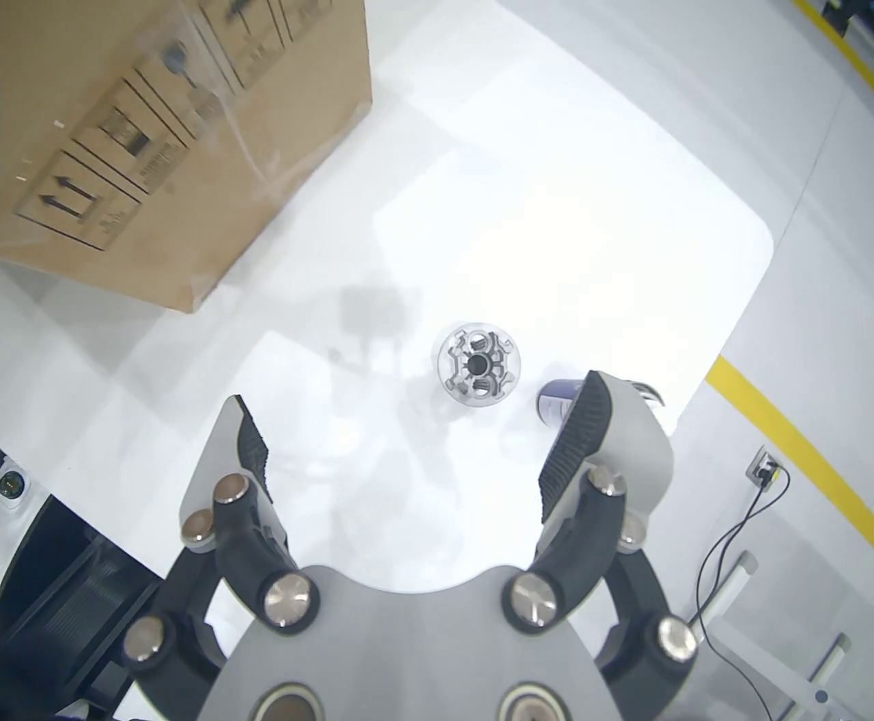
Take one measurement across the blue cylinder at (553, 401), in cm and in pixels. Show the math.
Real size: about 4.3 cm
Opposite edges: (543, 422), (566, 379)
Size in the image = sqrt((566 - 543)^2 + (422 - 379)^2) = 49 px
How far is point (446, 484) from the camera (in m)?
0.29
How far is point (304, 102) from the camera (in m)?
0.20
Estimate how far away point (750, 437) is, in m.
0.97
